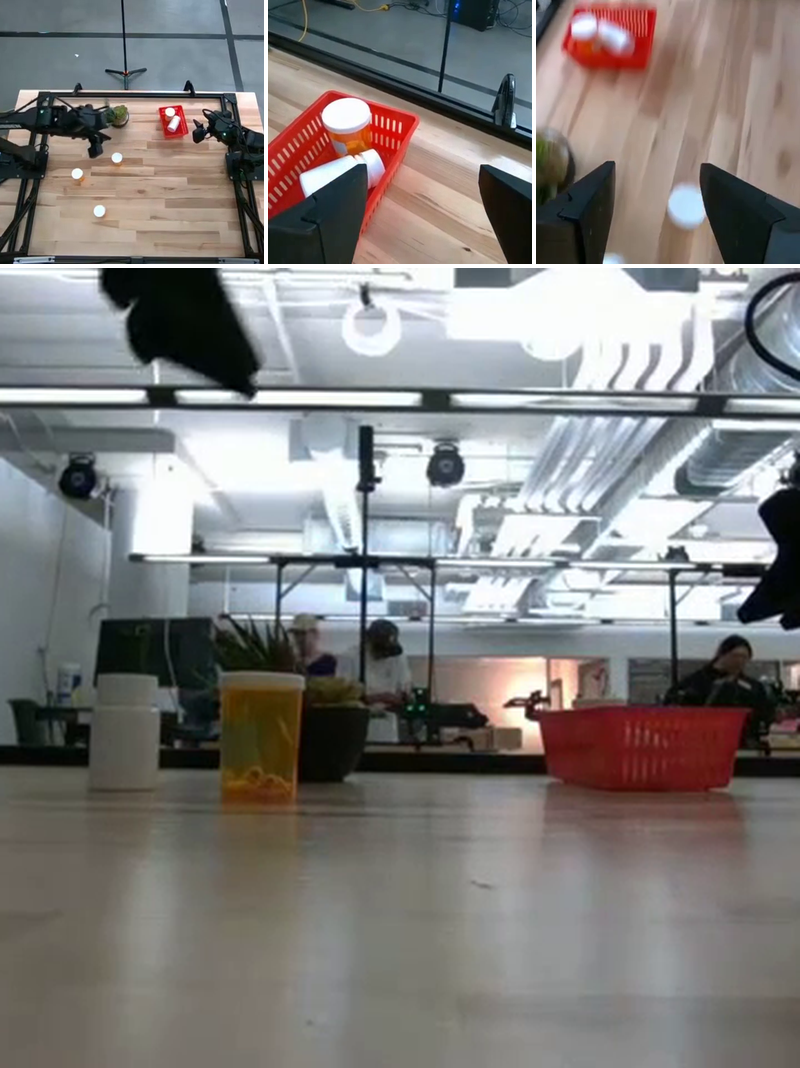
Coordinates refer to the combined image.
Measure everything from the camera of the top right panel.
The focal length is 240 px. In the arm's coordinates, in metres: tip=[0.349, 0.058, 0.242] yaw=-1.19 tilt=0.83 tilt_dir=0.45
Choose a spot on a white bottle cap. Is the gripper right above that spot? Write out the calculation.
White bottle cap: pixel (686, 205)
Going straight down, the gripper lands at: (662, 230)
Gap right in the picture ~ 0.028 m
Gap up in the picture ~ 0.019 m
Picture right, in the arm's axes = (cos(yaw), sin(yaw)) = (cos(-1.19), sin(-1.19)) = (0.372, -0.928)
Picture up, in the arm's axes = (-sin(yaw), cos(yaw)) = (0.928, 0.372)
Move = gap right * picture right + gap up * picture up = 0.028 * (0.372, -0.928) + 0.019 * (0.928, 0.372) = (0.028, -0.019) m
Target = tip + move = (0.349, 0.058) + (0.028, -0.019) = (0.377, 0.039) m
Distance to move = sqrt(0.028**2 + (-0.019)**2) = 0.034 m
Lined up (within 0.02 m)? 0.034 >= 0.02, so no
